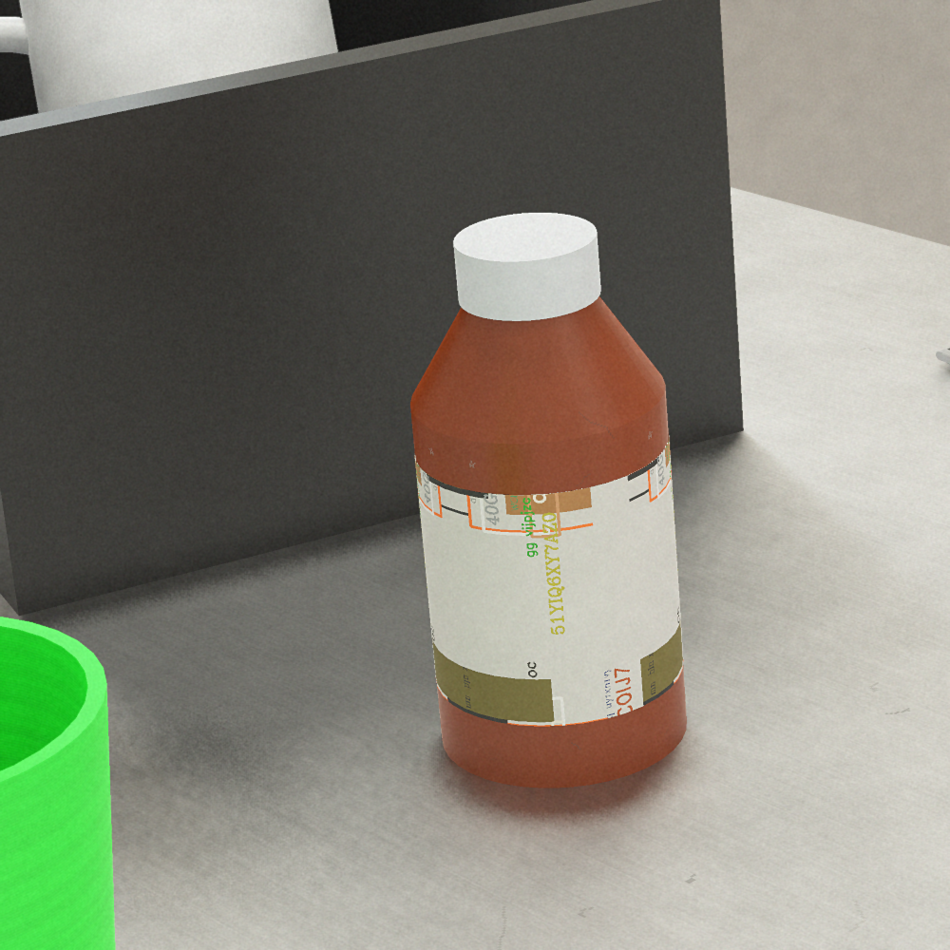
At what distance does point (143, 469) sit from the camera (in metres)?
0.864

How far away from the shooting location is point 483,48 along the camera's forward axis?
2.837ft

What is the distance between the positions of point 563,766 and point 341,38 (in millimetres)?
410

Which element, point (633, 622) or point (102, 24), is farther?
point (102, 24)

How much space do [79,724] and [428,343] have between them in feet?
1.124

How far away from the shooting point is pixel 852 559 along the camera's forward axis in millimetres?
855

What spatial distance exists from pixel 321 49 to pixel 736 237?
15.8cm

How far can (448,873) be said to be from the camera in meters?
0.731

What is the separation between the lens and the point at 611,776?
762mm

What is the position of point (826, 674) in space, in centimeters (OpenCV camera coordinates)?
(7.9, 4.5, 80.0)

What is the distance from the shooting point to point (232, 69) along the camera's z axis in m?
0.958

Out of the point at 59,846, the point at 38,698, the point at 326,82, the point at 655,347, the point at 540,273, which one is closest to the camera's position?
the point at 59,846

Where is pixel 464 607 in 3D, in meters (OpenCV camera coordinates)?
(-0.002, 0.028, 0.752)

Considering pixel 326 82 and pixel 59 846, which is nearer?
pixel 59 846

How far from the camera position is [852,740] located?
77.0cm

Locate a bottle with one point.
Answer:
(547, 519)

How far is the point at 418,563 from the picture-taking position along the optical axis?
0.873 metres

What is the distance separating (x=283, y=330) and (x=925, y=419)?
0.178 m
